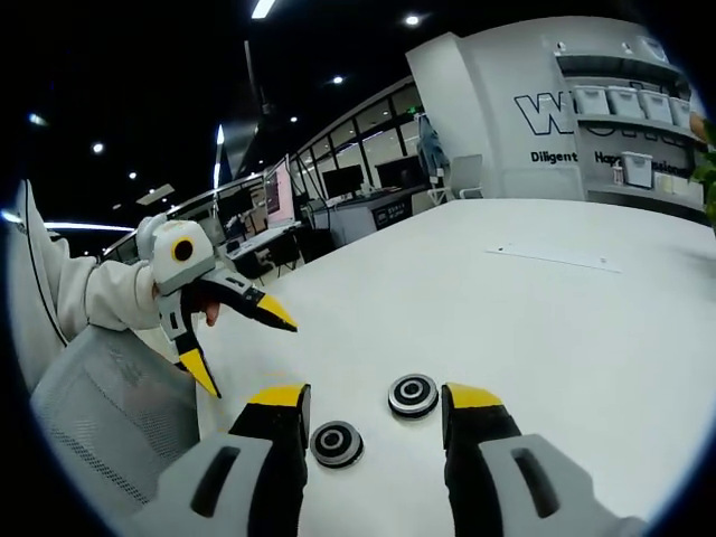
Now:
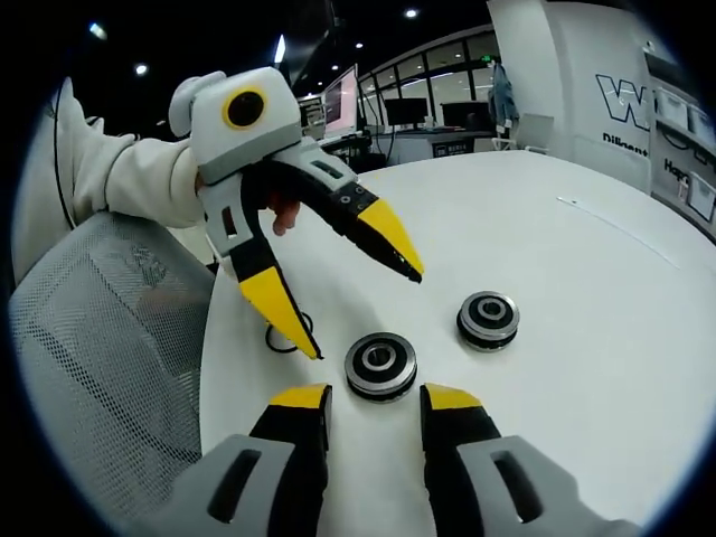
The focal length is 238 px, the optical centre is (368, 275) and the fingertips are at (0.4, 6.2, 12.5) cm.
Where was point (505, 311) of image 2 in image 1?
[422, 389]
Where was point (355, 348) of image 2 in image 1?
[315, 435]
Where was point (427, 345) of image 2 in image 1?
[369, 422]
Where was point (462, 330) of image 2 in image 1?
[392, 408]
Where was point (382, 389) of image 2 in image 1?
[338, 460]
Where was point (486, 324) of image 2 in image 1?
[408, 401]
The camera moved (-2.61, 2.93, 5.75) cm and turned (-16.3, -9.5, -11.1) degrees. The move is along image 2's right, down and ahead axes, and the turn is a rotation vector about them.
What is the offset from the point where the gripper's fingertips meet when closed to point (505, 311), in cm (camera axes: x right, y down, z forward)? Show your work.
Same point in image 1: (422, 389)
Lens distortion: too large to triangulate
Depth by eye ~ 13.4 cm
Right of the camera ~ 8.8 cm
Down from the camera ~ 2.3 cm
From the fingertips = (right, down, depth) - fingertips = (8.8, 2.3, 13.4) - (0.4, 6.2, 12.5) = (8.4, -3.9, 0.9) cm
Between the fingers? no
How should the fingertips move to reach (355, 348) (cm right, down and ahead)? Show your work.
Same point in image 1: (315, 435)
Lens distortion: too large to triangulate
Depth by eye ~ 13.8 cm
Right of the camera ~ -0.8 cm
Down from the camera ~ 4.4 cm
From the fingertips = (right, down, depth) - fingertips = (-0.8, 4.4, 13.8) - (0.4, 6.2, 12.5) = (-1.2, -1.8, 1.3) cm
Between the fingers? maybe
